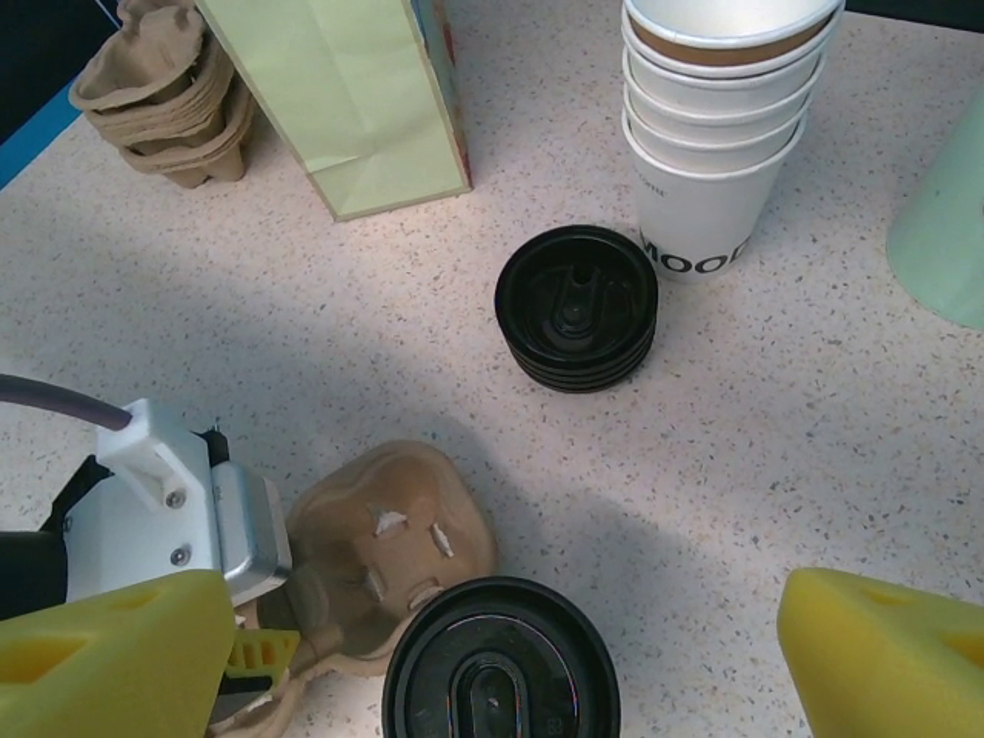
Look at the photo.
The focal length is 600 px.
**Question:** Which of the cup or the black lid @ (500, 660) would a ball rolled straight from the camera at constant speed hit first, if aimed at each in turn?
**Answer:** the black lid

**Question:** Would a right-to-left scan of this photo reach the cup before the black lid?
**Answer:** yes

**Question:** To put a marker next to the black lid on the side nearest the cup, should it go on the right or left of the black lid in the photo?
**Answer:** right

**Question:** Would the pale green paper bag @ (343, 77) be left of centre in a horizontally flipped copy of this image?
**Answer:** no

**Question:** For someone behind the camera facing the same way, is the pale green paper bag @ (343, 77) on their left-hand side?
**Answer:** yes

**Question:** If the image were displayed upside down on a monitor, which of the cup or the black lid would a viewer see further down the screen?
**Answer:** the cup

